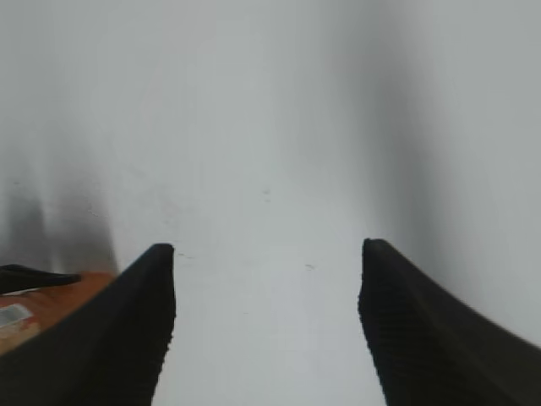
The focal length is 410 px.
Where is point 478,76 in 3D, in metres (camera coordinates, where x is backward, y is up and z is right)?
(-0.373, 0.099, 0.184)

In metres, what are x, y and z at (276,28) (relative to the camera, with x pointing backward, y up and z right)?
(-0.403, 0.154, 0.004)

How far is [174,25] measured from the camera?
0.420 meters

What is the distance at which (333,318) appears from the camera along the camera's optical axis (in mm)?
398

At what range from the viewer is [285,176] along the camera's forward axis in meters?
0.405

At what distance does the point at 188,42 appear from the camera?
418 millimetres

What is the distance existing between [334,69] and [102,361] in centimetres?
36.3

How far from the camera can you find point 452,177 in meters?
0.378

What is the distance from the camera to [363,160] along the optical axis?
39.2 cm

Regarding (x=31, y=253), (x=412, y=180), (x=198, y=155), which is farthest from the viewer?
(x=31, y=253)

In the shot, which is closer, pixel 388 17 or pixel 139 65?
pixel 388 17

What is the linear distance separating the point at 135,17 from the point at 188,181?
176 mm

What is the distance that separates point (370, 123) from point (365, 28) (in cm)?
8.8

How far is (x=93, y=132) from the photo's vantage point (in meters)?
0.439

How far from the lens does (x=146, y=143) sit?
429 mm

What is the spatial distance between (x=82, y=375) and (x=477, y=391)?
0.058 m

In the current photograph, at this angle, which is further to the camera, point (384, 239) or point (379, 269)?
point (384, 239)
